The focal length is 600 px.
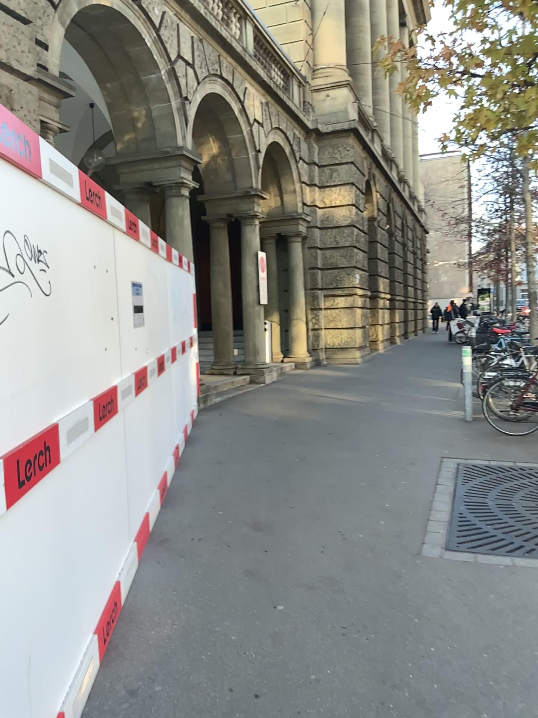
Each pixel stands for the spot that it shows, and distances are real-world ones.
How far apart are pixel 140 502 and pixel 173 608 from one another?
1081 millimetres

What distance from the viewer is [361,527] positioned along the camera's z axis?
13.3 ft

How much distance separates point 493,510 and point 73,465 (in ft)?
10.6

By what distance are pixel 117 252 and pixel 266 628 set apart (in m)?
2.09

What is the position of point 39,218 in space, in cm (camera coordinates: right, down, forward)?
(-76, -44, 198)

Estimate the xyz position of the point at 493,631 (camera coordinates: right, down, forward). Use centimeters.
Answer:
(104, 129, 276)

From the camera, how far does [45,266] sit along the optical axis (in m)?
2.02

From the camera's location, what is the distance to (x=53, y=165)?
213cm

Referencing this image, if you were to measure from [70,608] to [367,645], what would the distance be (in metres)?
1.31

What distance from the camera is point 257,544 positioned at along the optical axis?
3803 millimetres

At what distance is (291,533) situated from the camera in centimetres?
397

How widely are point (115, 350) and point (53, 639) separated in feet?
4.88

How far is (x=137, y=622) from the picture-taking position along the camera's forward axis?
2.88 meters

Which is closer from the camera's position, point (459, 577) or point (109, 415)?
point (109, 415)

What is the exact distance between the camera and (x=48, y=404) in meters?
2.02

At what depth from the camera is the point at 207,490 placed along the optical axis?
484cm

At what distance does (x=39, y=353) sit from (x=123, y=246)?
1657 millimetres

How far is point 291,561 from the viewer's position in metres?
3.55

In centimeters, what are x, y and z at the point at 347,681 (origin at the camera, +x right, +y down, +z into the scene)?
(32, 134, 242)
